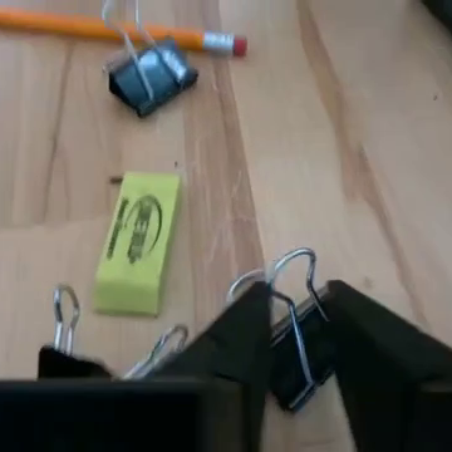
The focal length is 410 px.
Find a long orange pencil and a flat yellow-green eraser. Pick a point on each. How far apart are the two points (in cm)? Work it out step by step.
Long orange pencil: pixel (42, 20), depth ≈ 18.6 cm
Flat yellow-green eraser: pixel (141, 239), depth ≈ 13.0 cm
Offset in the image plane ≈ 11.6 cm
Depth offset = 18.6 - 13.0 = 5.6 cm
Straight-line distance = sqrt(offset in the image plane^2 + depth offset^2) = sqrt(11.6^2 + 5.6^2) = 12.9 cm
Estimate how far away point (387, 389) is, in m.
0.065
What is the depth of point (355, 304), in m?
0.086
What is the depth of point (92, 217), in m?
0.140
